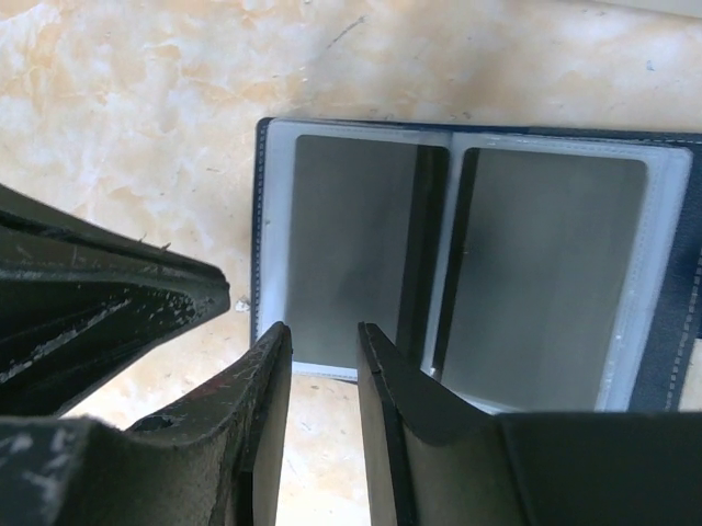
Between the surface at <97, 369> and the surface at <634, 363>, how far is it?
171 mm.
The surface at <512, 311> is how far from the camera?
164 mm.
Depth of the surface at <330, 316> from the viewer?
185 mm.
